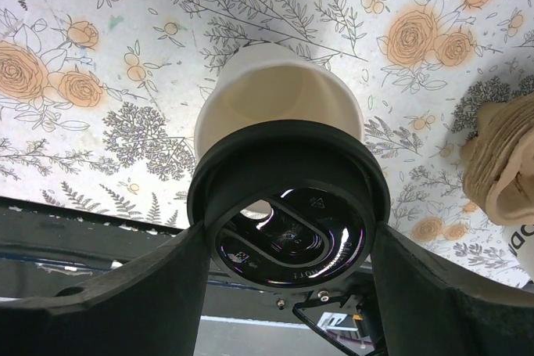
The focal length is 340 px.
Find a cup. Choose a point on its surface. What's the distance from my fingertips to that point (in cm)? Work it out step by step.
Where the fingertips would meet: pixel (290, 229), depth: about 14.9 cm
Cup: pixel (256, 93), depth: about 24.3 cm
Ahead = object depth - fingertip depth = 24.3 - 14.9 = 9.4 cm
Right of the fingertips: about -2.5 cm
Down from the fingertips: about -8.6 cm
Distance = sqrt(ahead^2 + right^2 + down^2) = sqrt(9.4^2 + (-2.5)^2 + (-8.6)^2) = 13.0 cm
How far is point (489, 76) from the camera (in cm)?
29.4
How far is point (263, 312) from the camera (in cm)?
42.6
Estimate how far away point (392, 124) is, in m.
0.306
